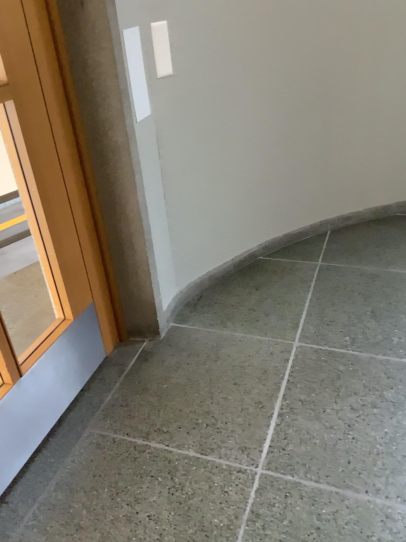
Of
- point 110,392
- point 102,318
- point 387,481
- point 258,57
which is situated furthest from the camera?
point 258,57

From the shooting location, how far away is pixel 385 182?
10.4 feet

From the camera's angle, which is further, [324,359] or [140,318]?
[140,318]

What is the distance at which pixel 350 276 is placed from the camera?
2.69 meters

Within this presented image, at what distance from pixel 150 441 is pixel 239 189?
1410 mm

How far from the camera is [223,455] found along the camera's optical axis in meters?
1.76

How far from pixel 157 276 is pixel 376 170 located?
5.46 feet

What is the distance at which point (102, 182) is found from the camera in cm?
199

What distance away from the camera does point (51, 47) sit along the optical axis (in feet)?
5.56

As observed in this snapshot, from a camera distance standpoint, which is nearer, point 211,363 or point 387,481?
point 387,481

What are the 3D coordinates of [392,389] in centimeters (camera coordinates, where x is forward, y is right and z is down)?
(196, 74, 46)

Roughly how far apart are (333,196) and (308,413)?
5.30 feet

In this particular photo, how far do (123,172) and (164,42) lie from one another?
1.90 ft

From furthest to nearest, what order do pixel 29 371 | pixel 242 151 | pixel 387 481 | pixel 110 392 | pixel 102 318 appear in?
pixel 242 151 > pixel 102 318 > pixel 110 392 > pixel 29 371 > pixel 387 481

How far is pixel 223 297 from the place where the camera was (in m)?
2.61

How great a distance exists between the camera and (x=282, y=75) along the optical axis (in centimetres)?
255

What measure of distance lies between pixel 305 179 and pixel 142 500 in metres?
2.00

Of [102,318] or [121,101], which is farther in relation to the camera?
[102,318]

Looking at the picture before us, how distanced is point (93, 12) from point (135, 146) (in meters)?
0.49

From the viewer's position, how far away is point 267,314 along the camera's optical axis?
2.46m

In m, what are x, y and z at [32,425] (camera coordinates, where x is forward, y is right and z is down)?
(1.82, -0.62, 0.56)

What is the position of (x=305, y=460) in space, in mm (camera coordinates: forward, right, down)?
(1708, 350, 645)

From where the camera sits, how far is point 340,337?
7.42 feet
